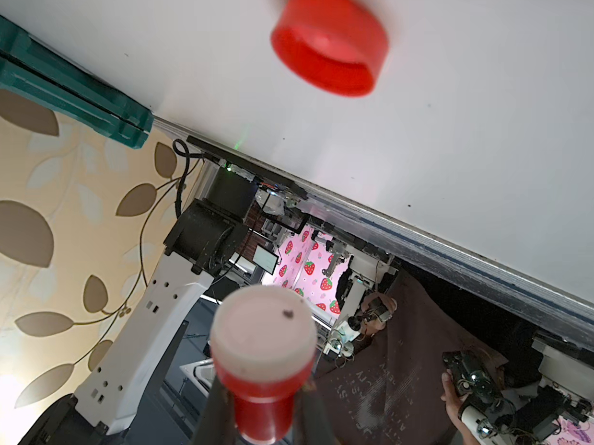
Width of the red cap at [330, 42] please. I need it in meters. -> Somewhere near 0.023 m.
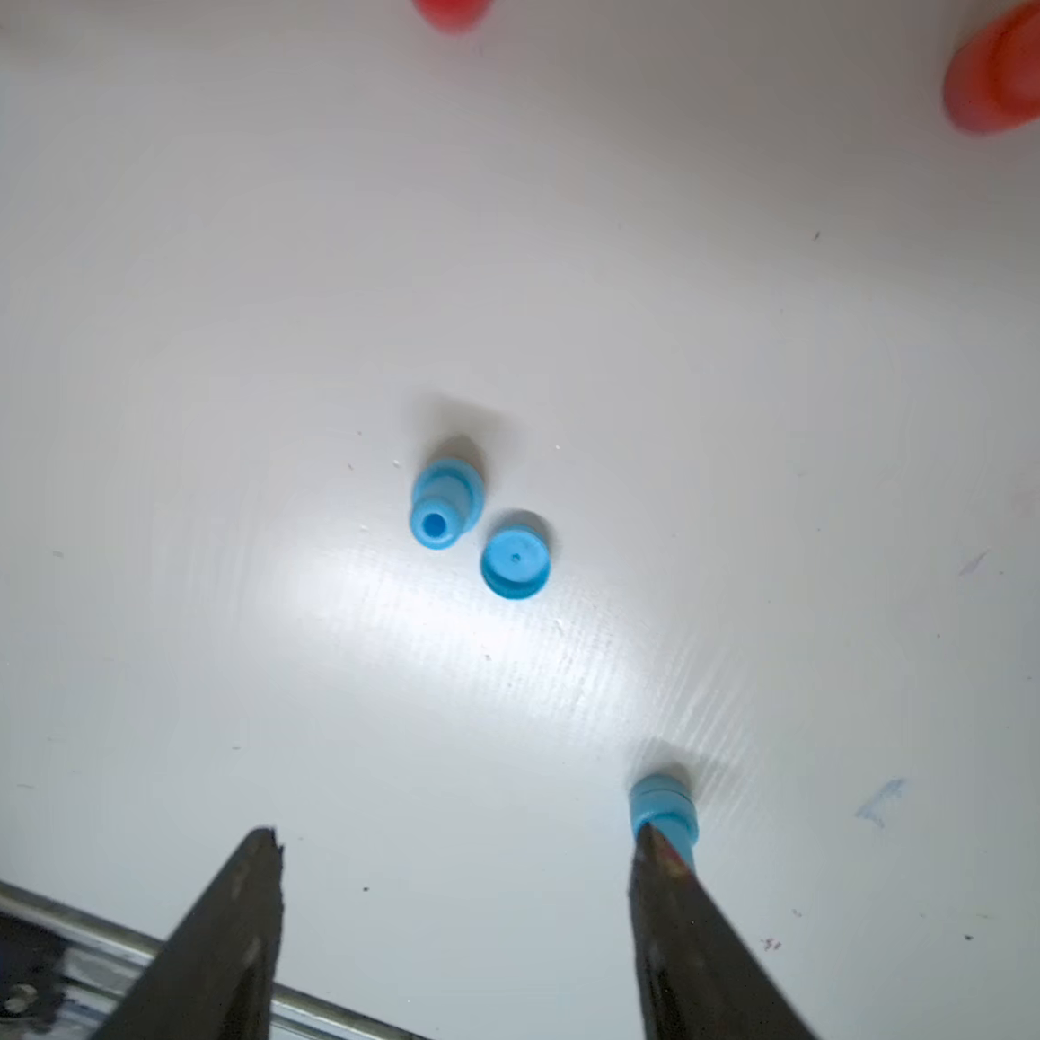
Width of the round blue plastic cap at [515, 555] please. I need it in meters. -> Somewhere near 0.026 m.
